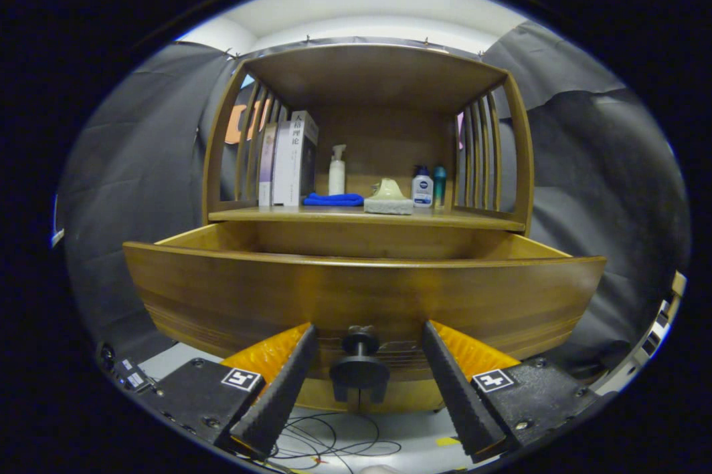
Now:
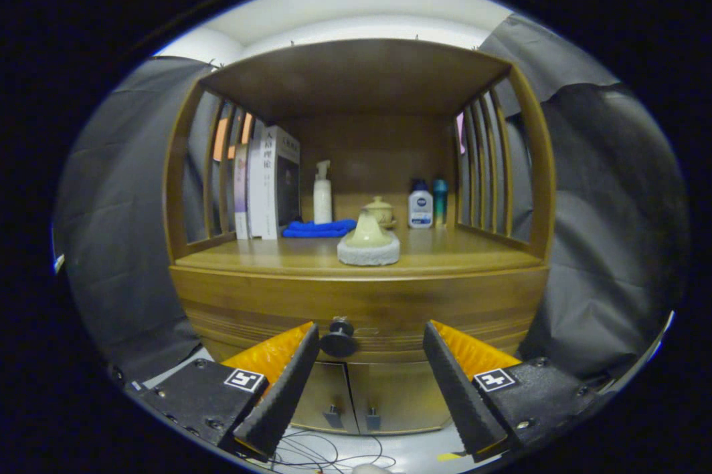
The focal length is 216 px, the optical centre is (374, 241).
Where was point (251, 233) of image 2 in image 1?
[273, 200]
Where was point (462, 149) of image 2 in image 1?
[460, 143]
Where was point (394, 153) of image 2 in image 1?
[401, 142]
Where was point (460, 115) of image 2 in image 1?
[460, 114]
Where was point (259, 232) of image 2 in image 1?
[282, 199]
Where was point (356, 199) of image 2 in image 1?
[366, 179]
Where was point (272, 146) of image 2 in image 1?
[301, 127]
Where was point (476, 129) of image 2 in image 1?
[474, 127]
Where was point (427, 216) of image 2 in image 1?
[428, 197]
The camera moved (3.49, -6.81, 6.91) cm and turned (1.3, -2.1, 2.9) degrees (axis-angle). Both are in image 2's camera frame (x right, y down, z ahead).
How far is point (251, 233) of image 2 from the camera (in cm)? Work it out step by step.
Match in image 1: (273, 200)
Lens distortion: too large to triangulate
Depth by eye ~ 40.7 cm
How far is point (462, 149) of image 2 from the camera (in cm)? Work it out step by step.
Match in image 1: (460, 143)
Lens distortion: too large to triangulate
Depth by eye ~ 46.7 cm
